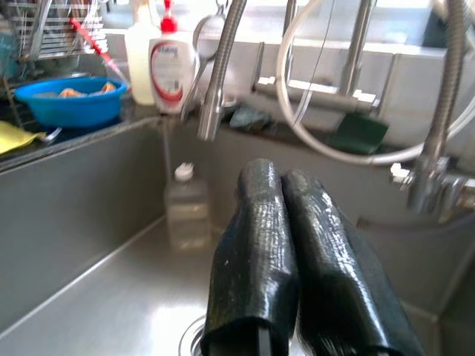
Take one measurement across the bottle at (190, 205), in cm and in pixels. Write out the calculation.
Real size: about 7.4 cm
Opposite edges: (166, 208), (207, 204)
Apparent size = sqrt((207 - 166)^2 + (208 - 204)^2) = 41 px
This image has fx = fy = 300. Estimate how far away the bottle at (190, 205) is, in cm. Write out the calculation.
Distance from the camera = focal length * real size / apparent size = 300 * 7.4 / 41 = 54.1 cm
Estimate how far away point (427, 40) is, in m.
0.395
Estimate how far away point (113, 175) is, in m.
0.496
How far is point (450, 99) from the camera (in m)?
0.244
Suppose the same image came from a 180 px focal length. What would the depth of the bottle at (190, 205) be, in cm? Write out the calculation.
Distance from the camera = focal length * real size / apparent size = 180 * 7.4 / 41 = 32.5 cm
